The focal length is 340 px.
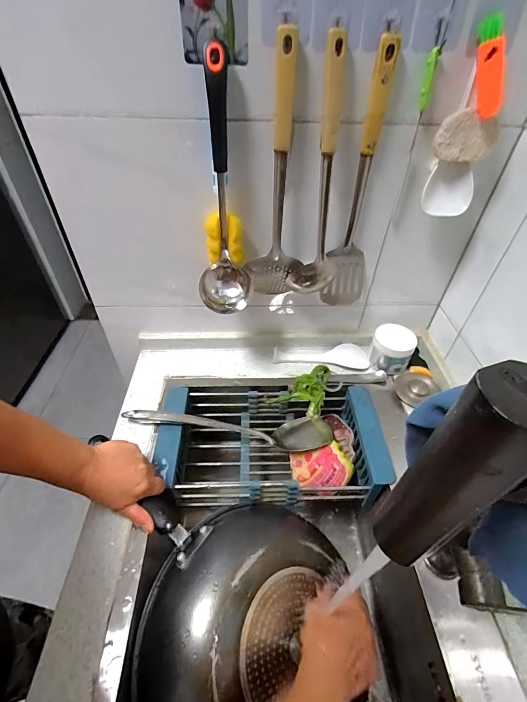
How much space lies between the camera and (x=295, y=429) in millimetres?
635

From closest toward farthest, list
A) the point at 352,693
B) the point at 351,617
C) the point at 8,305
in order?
the point at 352,693 < the point at 351,617 < the point at 8,305

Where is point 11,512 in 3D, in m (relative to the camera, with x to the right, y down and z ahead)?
(-0.898, 0.576, 1.200)

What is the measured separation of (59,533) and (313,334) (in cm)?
122.0

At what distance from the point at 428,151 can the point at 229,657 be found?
0.677 metres

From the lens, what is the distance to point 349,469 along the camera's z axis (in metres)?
0.563

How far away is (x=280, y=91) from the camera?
0.436 meters

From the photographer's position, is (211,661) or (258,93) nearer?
(211,661)

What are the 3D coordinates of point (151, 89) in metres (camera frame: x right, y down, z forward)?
(-0.154, -0.359, 0.462)

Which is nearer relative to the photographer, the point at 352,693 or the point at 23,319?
the point at 352,693

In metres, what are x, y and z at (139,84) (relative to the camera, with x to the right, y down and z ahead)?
(-0.168, -0.361, 0.455)

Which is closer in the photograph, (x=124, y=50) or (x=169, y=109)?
(x=124, y=50)

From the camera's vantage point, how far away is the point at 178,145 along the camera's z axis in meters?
0.490

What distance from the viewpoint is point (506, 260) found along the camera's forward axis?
0.552 meters

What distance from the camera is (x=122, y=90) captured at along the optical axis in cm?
49.5

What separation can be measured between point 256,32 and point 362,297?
43.1 cm

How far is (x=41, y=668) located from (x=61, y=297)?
1.881 m

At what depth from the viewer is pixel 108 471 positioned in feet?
1.419

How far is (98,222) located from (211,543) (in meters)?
0.590

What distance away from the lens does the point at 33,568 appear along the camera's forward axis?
1.165 m

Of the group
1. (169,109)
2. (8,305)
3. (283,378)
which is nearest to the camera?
(169,109)

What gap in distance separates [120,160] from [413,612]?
0.827 m

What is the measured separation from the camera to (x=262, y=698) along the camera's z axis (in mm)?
352
